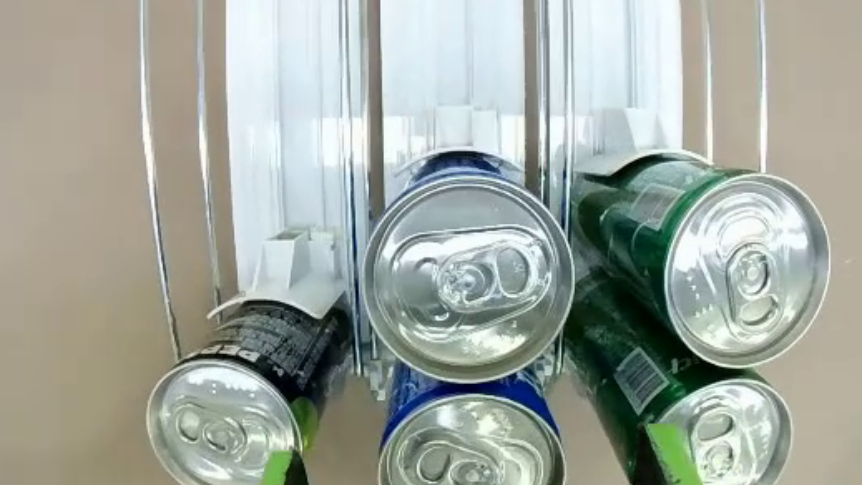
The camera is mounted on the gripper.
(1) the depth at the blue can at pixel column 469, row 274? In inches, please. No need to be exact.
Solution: Its depth is about 6 in.
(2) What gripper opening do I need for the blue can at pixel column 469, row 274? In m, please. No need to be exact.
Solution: Close to 0.05 m.
